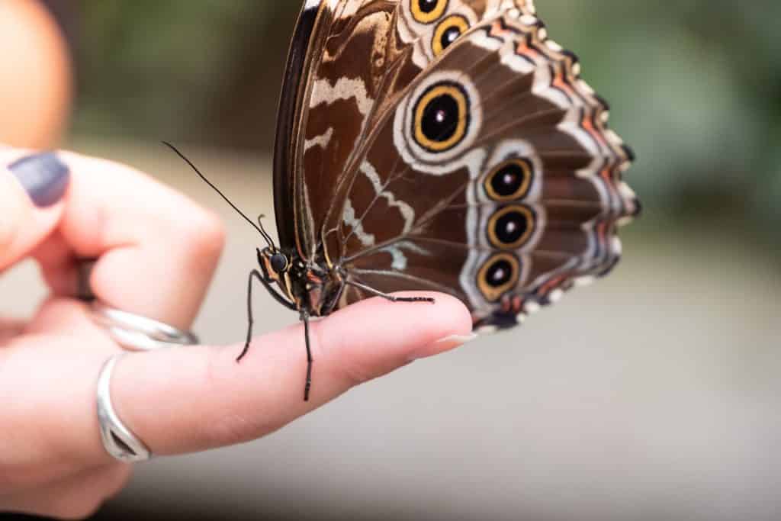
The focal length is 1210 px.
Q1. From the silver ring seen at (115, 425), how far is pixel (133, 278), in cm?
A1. approx. 4.4 cm

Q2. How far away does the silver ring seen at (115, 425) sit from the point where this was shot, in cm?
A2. approx. 22.2 cm

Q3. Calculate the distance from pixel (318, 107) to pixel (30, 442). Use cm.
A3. approx. 8.4 cm

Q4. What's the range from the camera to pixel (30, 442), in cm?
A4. approx. 22.8 cm

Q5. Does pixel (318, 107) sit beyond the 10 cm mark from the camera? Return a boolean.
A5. true

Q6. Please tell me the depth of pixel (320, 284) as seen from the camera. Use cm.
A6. approx. 23.7 cm

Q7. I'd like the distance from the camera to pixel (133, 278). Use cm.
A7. approx. 25.7 cm

